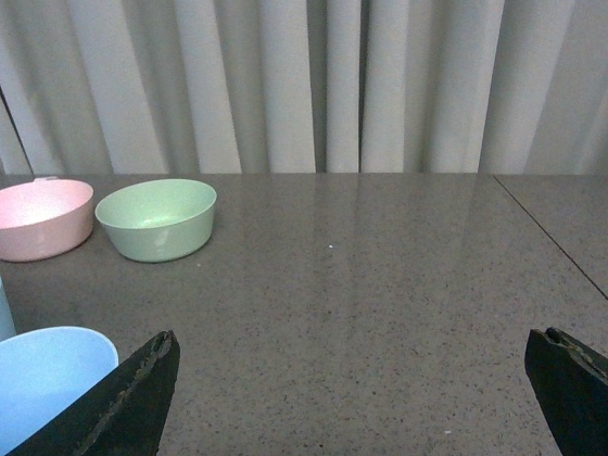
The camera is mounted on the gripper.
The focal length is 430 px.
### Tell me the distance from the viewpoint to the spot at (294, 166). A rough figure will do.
approximately 0.63 m

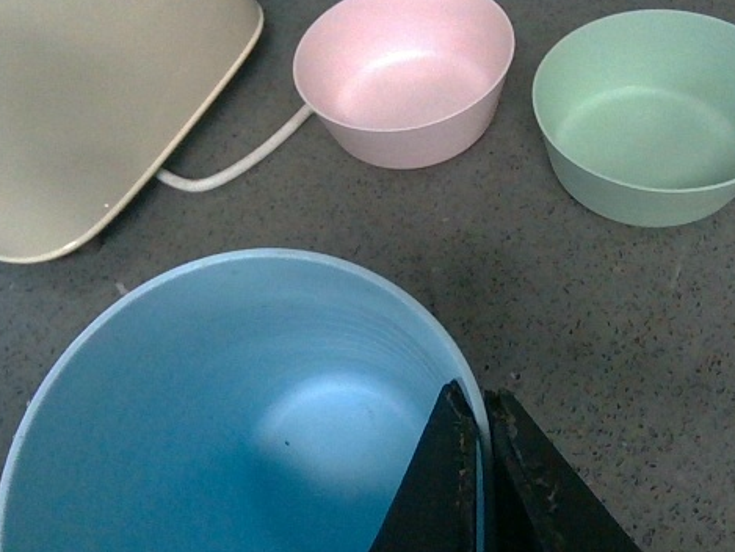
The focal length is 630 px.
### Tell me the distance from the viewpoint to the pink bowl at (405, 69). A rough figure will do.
approximately 0.37 m

